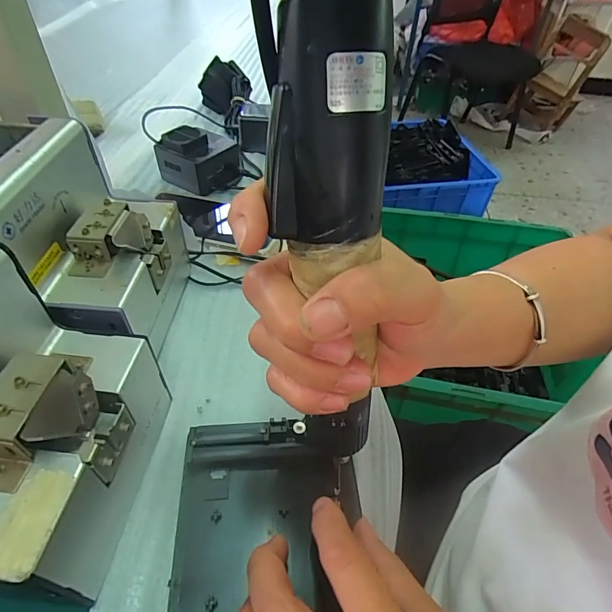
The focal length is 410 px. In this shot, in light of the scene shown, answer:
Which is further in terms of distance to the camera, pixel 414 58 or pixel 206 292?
pixel 414 58

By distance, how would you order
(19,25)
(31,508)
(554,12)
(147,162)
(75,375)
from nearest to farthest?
1. (31,508)
2. (75,375)
3. (19,25)
4. (147,162)
5. (554,12)

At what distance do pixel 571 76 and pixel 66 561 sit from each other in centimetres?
295.3

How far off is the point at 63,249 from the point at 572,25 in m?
2.78

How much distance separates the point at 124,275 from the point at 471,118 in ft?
8.73

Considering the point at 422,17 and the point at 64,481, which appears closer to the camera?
the point at 64,481

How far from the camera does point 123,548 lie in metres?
0.23

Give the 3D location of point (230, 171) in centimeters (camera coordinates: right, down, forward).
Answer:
(-9.4, -16.8, 50.9)

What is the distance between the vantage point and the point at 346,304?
148mm

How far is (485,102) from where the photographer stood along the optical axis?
239.1 centimetres

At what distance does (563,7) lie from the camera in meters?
2.08

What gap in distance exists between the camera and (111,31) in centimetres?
112.5

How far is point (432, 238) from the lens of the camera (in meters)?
0.94

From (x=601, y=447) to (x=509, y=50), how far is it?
8.598 feet

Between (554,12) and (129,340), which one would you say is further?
(554,12)

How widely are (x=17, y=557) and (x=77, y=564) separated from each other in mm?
75

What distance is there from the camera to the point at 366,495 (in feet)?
0.89

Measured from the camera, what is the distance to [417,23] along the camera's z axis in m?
2.27

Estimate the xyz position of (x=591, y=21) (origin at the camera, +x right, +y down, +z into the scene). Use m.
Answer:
(1.476, -1.472, 2.111)

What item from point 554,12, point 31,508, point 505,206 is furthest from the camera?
point 554,12

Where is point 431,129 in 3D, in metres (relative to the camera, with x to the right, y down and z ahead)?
(0.477, -0.671, 1.548)

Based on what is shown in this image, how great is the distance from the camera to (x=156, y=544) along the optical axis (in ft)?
0.77

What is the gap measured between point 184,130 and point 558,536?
52.1 centimetres
